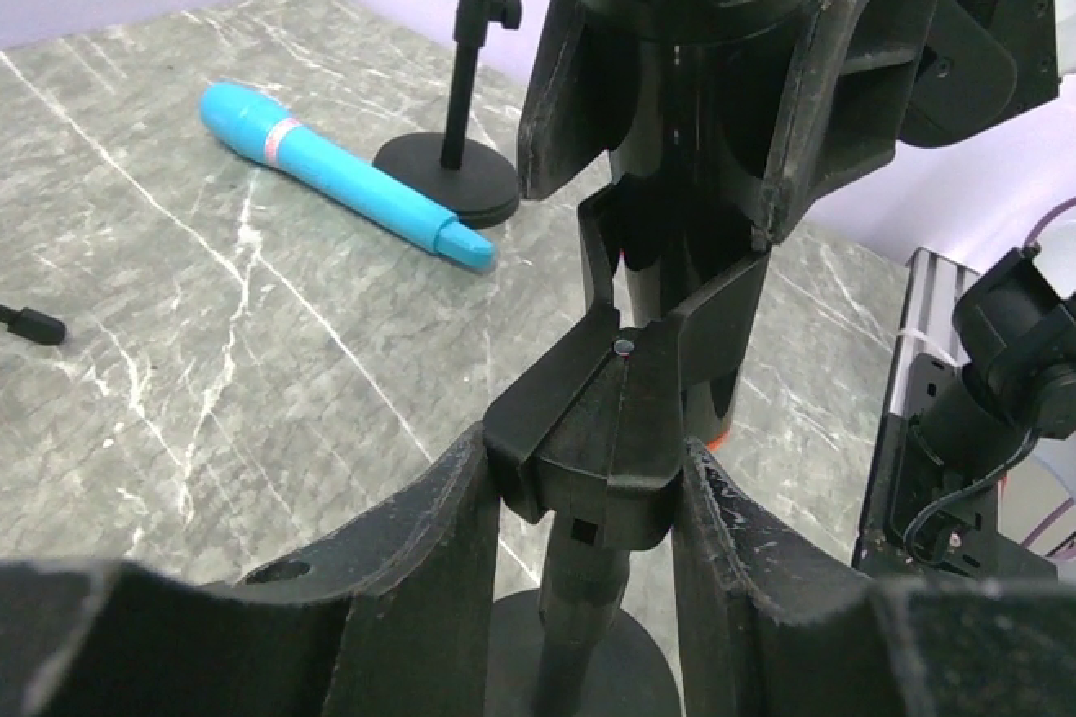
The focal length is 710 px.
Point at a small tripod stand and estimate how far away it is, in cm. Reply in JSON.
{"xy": [26, 322], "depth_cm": 35.0}
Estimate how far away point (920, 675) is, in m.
0.031
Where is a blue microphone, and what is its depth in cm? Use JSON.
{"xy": [252, 123], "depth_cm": 48.9}
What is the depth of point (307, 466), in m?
0.355
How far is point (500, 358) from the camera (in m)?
0.445
